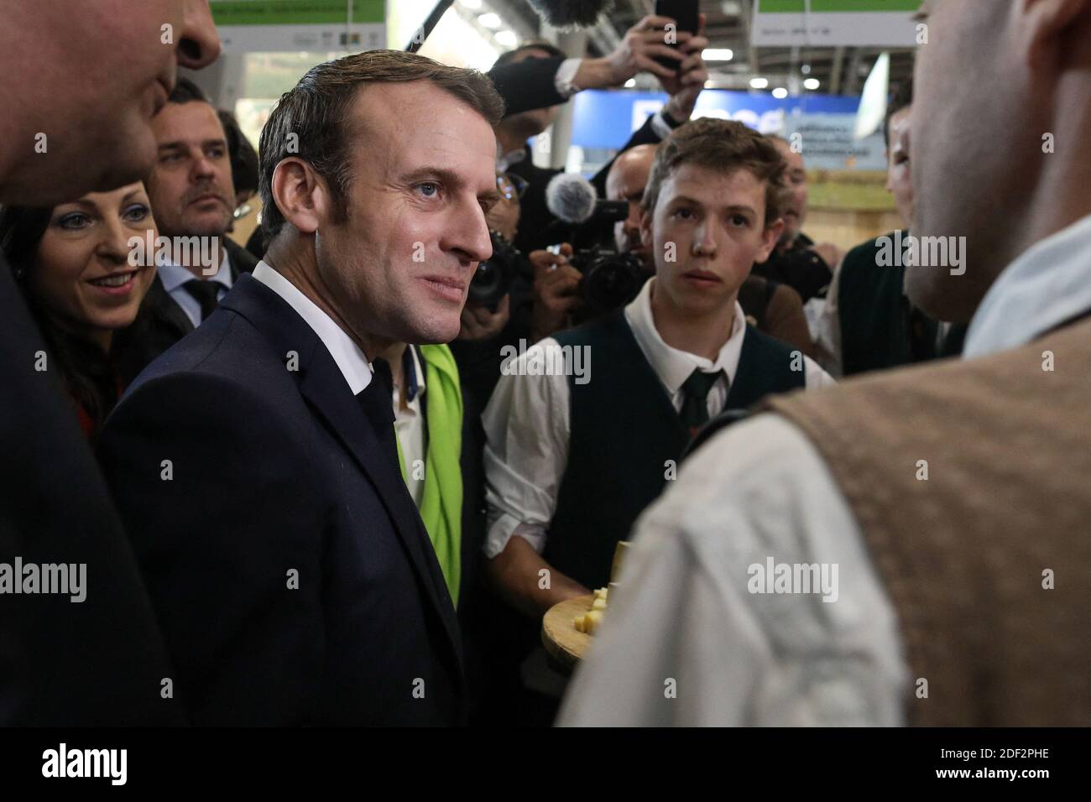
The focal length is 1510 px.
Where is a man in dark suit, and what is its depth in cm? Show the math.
Position in the image: (313, 416)
Edge pixels: (253, 721), (384, 50)
Size in the image = √((384 - 253)² + (721 - 50)²) = 684 px
Actual size ≈ 67.7 cm
Depth = focal length × actual size / size in the image = 1510 × 67.7 / 684 = 149.5 cm
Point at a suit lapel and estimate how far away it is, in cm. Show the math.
Position in the image: (348, 429)
Edge pixels: (247, 275), (459, 664)
Size in the image = √((459 - 247)² + (664 - 275)²) = 443 px
Actual size ≈ 45.1 cm
Depth = focal length × actual size / size in the image = 1510 × 45.1 / 443 = 153.7 cm
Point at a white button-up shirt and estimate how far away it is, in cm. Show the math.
Position in the image: (548, 423)
Edge pixels: (486, 478), (744, 318)
Size in the image = √((744 - 486)² + (478 - 318)²) = 304 px
Actual size ≈ 41.3 cm
Depth = focal length × actual size / size in the image = 1510 × 41.3 / 304 = 205.1 cm
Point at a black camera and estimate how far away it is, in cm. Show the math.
Position in the image: (495, 274)
Edge pixels: (479, 305), (509, 242)
Size in the image = √((509 - 479)² + (305 - 242)²) = 70 px
Actual size ≈ 9.6 cm
Depth = focal length × actual size / size in the image = 1510 × 9.6 / 70 = 207.1 cm
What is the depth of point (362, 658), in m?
1.456
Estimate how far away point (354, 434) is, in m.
1.520
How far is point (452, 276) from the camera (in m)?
1.666
